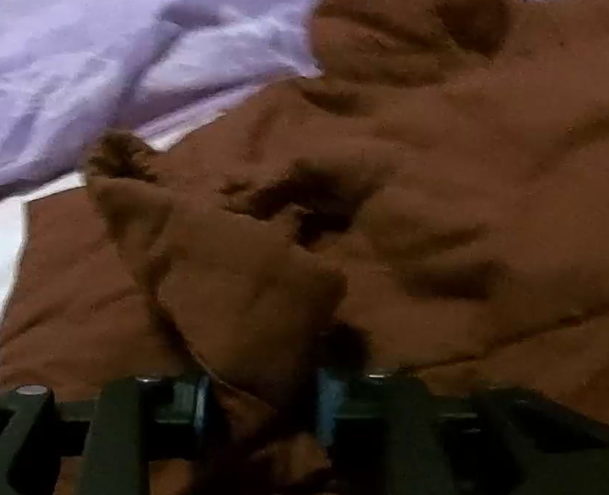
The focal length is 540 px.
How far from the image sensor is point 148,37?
1.253 feet

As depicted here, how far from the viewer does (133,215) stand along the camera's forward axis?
135 millimetres

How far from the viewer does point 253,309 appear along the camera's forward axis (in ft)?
0.402

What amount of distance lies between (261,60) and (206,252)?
0.265m

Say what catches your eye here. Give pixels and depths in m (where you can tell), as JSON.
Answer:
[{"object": "brown sleeve", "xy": [223, 276], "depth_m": 0.125}, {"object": "brown jacket", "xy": [523, 203]}]

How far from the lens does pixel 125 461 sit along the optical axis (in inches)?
2.70

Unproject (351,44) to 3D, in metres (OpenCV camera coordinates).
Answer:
(0.023, -0.095, 0.246)

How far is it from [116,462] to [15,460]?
0.015 metres

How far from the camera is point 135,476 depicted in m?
0.065

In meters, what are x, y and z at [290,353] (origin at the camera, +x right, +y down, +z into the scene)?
(-0.003, 0.024, 0.124)

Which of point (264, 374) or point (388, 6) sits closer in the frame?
point (264, 374)

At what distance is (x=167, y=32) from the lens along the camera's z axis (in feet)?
1.250

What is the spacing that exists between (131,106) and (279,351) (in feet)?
1.001

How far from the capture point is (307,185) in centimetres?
18.6

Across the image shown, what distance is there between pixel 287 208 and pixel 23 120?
28.9 centimetres

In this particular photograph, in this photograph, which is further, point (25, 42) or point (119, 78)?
point (25, 42)

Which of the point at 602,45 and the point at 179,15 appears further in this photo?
the point at 179,15

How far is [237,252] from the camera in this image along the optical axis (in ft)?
0.409
